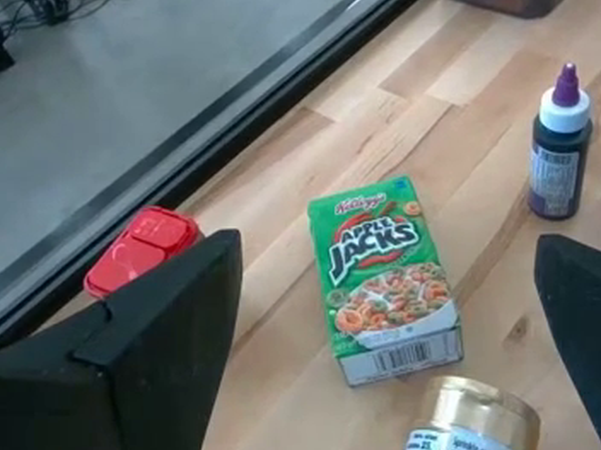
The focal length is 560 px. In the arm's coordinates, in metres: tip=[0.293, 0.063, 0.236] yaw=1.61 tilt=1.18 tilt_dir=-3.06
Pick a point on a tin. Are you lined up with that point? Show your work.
Tin: pixel (473, 423)
Where the gripper would land if lowered straight down: below the image
Error right in the image ≈ 0.028 m
Error up in the image ≈ 0.034 m
Image right, in the arm's axes = (cos(yaw), sin(yaw)) = (cos(1.61), sin(1.61)) = (-0.039, 0.999)
Image up, in the arm's axes = (-sin(yaw), cos(yaw)) = (-0.999, -0.039)
Move = error right × image right + error up × image up = 0.028 × (-0.039, 0.999) + 0.034 × (-0.999, -0.039) = (-0.035, 0.027) m
Goal = tip + move = (0.293, 0.063) + (-0.035, 0.027) = (0.258, 0.090) m
Distance to move = √((-0.035)² + 0.027²) = 0.044 m
Lined up (within 0.02 m)? 0.044 ≥ 0.02, so no
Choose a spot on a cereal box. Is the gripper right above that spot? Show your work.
Cereal box: pixel (383, 271)
Where the gripper would land if lowered straight down: below the image
Error right in the image ≈ -0.007 m
Error up in the image ≈ 0.130 m
Image right, in the arm's axes = (cos(yaw), sin(yaw)) = (cos(1.61), sin(1.61)) = (-0.039, 0.999)
Image up, in the arm's axes = (-sin(yaw), cos(yaw)) = (-0.999, -0.039)
Move = error right × image right + error up × image up = -0.007 × (-0.039, 0.999) + 0.130 × (-0.999, -0.039) = (-0.130, -0.012) m
Goal = tip + move = (0.293, 0.063) + (-0.130, -0.012) = (0.163, 0.051) m
Distance to move = √((-0.130)² + (-0.012)²) = 0.131 m
Lined up (within 0.02 m)? 0.131 ≥ 0.02, so no
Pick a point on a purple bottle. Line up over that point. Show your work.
Purple bottle: pixel (559, 154)
Where the gripper would land if lowered straight down: below the image
Error right in the image ≈ 0.105 m
Error up in the image ≈ 0.180 m
Image right, in the arm's axes = (cos(yaw), sin(yaw)) = (cos(1.61), sin(1.61)) = (-0.039, 0.999)
Image up, in the arm's axes = (-sin(yaw), cos(yaw)) = (-0.999, -0.039)
Move = error right × image right + error up × image up = 0.105 × (-0.039, 0.999) + 0.180 × (-0.999, -0.039) = (-0.184, 0.098) m
Goal = tip + move = (0.293, 0.063) + (-0.184, 0.098) = (0.109, 0.161) m
Distance to move = √((-0.184)² + 0.098²) = 0.208 m
Lined up before moving (within 0.02 m)? 0.208 ≥ 0.02, so no
